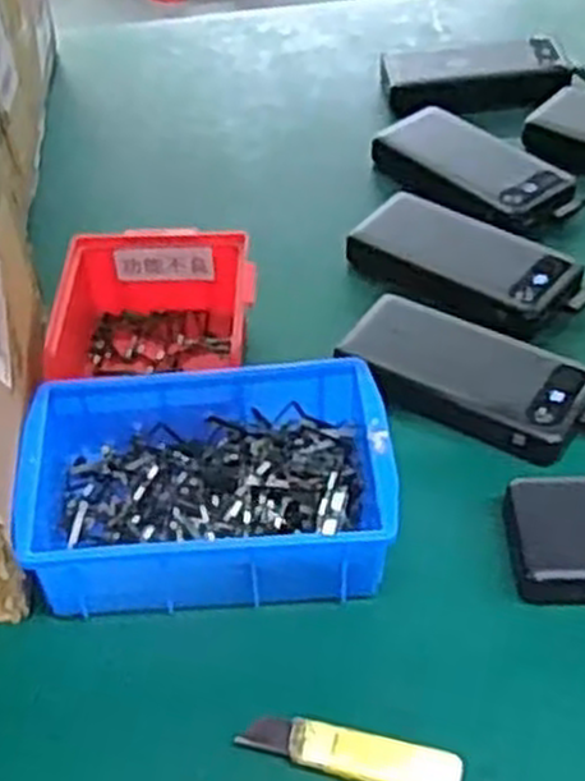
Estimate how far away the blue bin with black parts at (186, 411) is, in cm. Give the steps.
Endpoints: (12, 505), (399, 480)
Physical span ~ 22.1 cm
Span in pixels = sqrt((399 - 12)**2 + (505 - 480)**2) = 388 px
Focal length ~ 1020 px
Distance = focal length * physical span / span in pixels = 1020 * 22.1 / 388 = 58.1 cm
